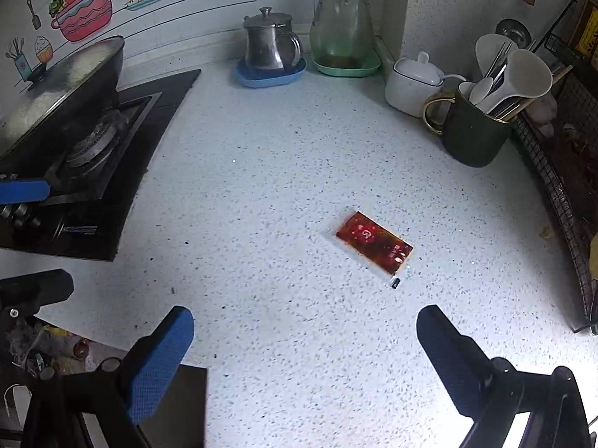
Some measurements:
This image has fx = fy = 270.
If the steel teapot is pushed straight away from the small red sauce packet seen at 373,242, which way does the steel teapot slide in the image, left or right? Left.
Would pulling the small red sauce packet seen at 373,242 toward the steel teapot mean dragging it to the right in the image? No.
